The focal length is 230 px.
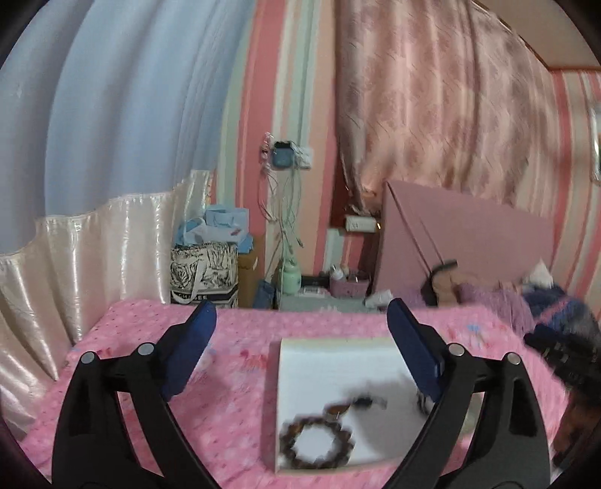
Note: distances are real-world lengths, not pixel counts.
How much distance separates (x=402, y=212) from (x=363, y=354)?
77.4 centimetres

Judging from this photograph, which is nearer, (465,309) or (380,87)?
(465,309)

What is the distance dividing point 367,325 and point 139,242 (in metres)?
0.56

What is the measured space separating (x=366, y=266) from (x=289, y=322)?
0.81 meters

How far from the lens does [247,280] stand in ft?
2.83

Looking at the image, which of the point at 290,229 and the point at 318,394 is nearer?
the point at 318,394

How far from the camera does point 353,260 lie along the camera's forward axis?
1.16 m

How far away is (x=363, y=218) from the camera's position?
1.05 metres

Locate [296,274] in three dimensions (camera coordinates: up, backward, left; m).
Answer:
(-0.164, -1.087, 0.017)

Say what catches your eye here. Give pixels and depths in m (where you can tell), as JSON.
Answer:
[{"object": "white tray", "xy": [338, 369], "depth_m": 0.351}, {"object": "brown bead bracelet", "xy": [317, 444]}, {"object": "dark pendant", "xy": [338, 408], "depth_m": 0.268}]

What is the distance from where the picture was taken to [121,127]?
0.33 meters

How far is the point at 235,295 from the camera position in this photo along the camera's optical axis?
0.76 metres

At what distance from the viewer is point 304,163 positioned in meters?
0.97

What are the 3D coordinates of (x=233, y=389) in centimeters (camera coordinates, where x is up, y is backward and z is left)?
(-22.9, -29.1, 10.2)

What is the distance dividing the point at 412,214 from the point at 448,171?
36.5 cm

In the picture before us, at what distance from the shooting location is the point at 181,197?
72.8 centimetres

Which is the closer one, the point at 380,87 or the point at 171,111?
the point at 171,111

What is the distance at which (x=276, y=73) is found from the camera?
0.84 meters
